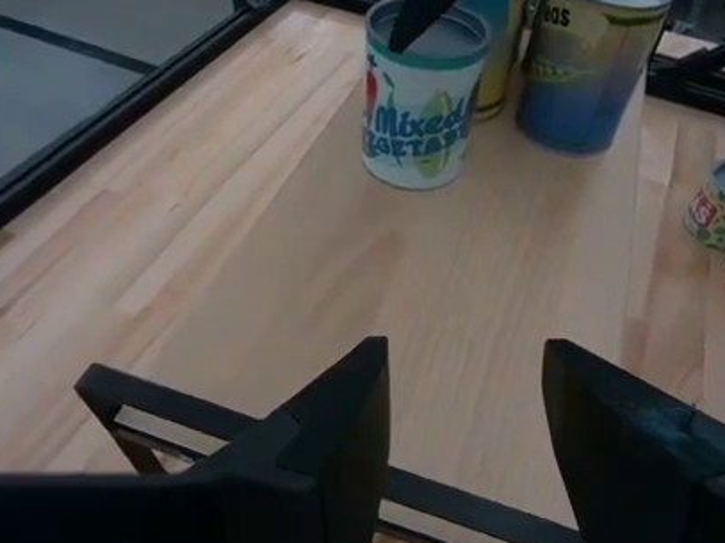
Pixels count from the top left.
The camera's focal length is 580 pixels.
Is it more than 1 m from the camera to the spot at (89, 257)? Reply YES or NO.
NO
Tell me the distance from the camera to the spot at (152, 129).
0.600 m
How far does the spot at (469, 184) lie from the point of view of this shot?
0.337 m
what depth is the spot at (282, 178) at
0.557 m
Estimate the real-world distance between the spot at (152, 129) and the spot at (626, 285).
0.490 m
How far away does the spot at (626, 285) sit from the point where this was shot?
0.290 m
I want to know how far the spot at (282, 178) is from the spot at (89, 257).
0.177 m
